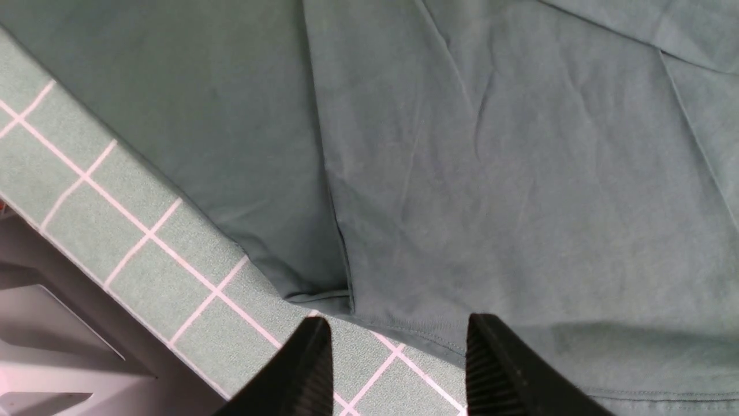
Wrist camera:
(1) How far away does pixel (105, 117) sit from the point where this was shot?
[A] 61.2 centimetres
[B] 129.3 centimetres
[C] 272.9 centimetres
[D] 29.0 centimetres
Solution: D
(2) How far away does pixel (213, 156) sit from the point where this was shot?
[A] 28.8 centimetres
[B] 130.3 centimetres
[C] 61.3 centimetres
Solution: A
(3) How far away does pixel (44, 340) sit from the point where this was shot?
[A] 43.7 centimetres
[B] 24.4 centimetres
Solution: A
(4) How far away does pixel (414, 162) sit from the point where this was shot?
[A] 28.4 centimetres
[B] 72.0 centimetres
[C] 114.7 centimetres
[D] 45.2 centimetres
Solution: A
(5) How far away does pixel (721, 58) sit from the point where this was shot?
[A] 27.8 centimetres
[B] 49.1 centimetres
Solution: A
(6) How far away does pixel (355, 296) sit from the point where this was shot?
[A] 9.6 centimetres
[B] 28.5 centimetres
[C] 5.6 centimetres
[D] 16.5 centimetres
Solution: B
